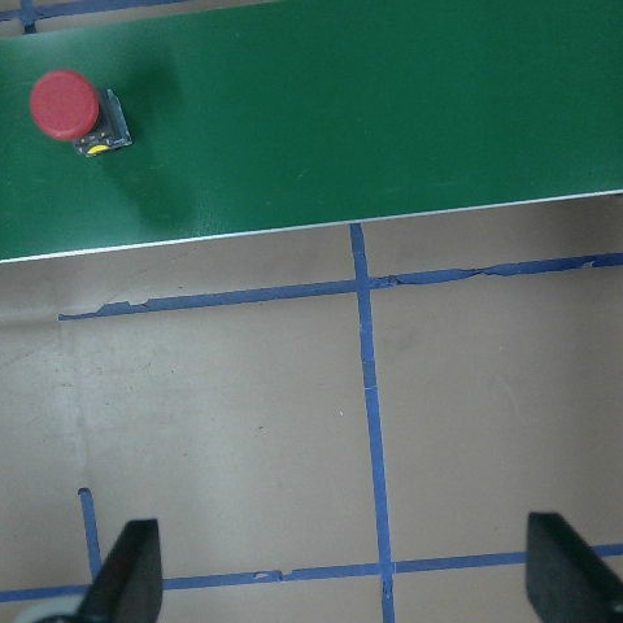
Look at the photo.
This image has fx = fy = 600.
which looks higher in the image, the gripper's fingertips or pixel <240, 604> the gripper's fingertips
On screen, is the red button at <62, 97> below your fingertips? no
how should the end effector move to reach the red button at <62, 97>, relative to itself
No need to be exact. 0.15 m to the left, 0.16 m up, 0.22 m forward
